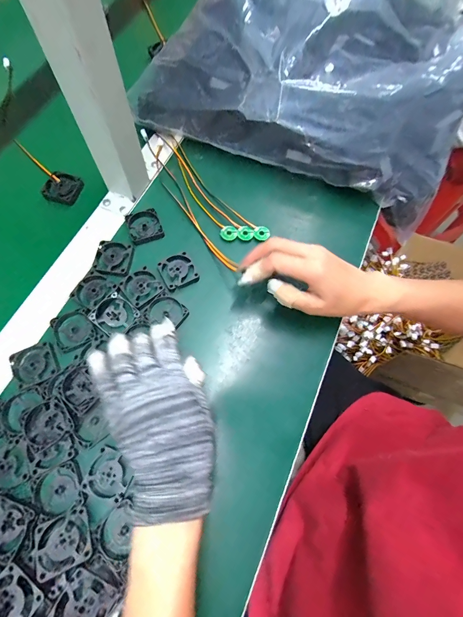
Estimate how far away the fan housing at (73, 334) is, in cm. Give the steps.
Endpoints: (56, 341), (96, 326)
Real size ≈ 4.6 cm
Size in pixels = √((96 - 56)² + (341 - 326)²) = 43 px
Focal length ≈ 300 px
Depth = focal length · real size / size in pixels = 300 · 4.6 / 43 = 32.1 cm
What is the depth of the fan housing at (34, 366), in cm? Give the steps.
Endpoints: (12, 372), (57, 357)
Real size ≈ 4.8 cm
Size in pixels = √((57 - 12)² + (372 - 357)²) = 47 px
Depth = focal length · real size / size in pixels = 300 · 4.8 / 47 = 30.6 cm
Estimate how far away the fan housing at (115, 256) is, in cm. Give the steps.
Endpoints: (96, 255), (131, 262)
Real size ≈ 4.3 cm
Size in pixels = √((131 - 96)² + (262 - 255)²) = 36 px
Depth = focal length · real size / size in pixels = 300 · 4.3 / 36 = 35.8 cm
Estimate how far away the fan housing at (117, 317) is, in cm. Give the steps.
Endpoints: (101, 302), (130, 330)
Real size ≈ 4.5 cm
Size in pixels = √((130 - 101)² + (330 - 302)²) = 40 px
Depth = focal length · real size / size in pixels = 300 · 4.5 / 40 = 33.8 cm
